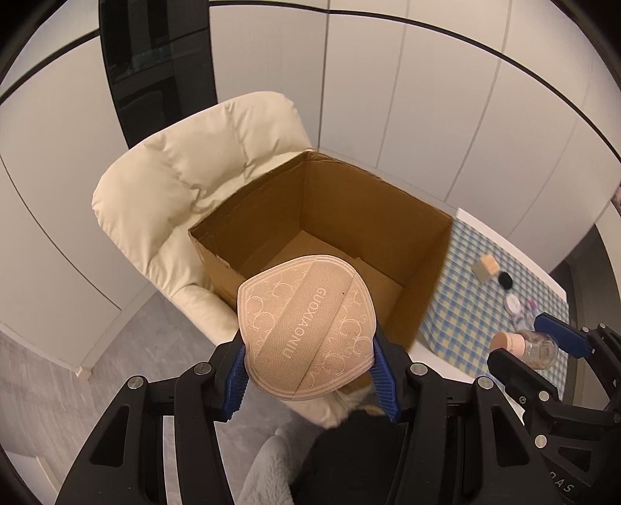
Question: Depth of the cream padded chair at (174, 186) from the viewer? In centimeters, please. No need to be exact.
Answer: 38 centimeters

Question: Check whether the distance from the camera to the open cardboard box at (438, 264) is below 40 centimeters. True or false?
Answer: true

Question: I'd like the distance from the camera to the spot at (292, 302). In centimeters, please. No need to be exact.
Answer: 11 centimeters

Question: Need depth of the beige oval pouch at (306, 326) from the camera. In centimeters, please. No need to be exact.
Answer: 10 centimeters

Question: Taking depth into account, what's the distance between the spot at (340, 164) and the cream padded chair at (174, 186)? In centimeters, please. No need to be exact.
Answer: 31 centimeters

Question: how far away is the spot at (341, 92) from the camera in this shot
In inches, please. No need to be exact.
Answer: 45 inches

